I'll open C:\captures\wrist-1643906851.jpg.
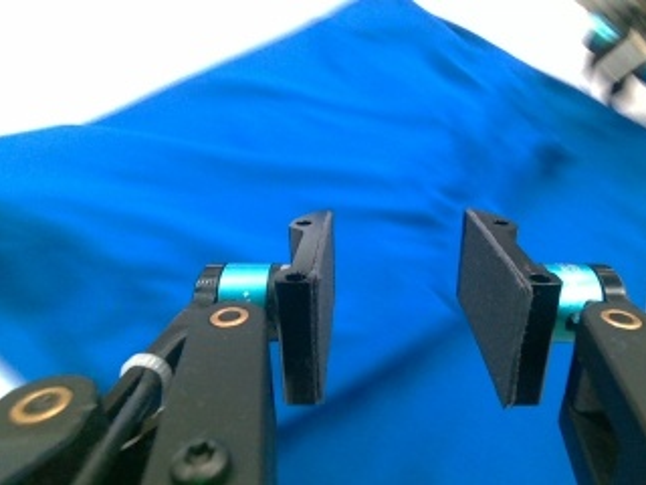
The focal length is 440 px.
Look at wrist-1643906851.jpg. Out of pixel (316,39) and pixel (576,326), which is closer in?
pixel (576,326)
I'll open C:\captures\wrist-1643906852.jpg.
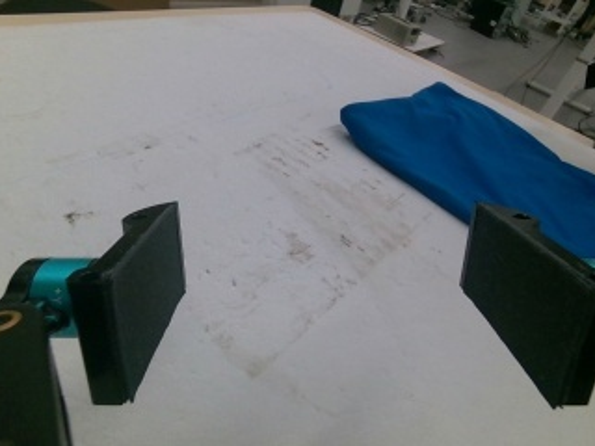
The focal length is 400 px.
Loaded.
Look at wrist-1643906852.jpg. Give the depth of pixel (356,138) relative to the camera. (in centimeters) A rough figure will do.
32 centimeters
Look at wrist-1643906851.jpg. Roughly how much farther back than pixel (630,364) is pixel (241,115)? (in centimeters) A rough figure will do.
19 centimeters
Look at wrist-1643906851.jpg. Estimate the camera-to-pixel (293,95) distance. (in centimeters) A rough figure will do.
27 centimeters
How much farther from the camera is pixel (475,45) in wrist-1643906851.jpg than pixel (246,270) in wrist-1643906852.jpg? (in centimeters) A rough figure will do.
17 centimeters
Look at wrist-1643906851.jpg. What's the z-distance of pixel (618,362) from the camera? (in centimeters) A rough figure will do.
6 centimeters
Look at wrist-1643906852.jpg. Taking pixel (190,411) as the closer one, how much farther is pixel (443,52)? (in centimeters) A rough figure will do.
312 centimeters
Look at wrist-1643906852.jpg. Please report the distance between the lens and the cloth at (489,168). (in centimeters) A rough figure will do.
32 centimeters
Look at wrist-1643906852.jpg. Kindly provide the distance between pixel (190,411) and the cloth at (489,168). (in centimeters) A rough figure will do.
29 centimeters
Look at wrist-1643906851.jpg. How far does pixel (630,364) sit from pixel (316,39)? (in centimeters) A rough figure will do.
31 centimeters
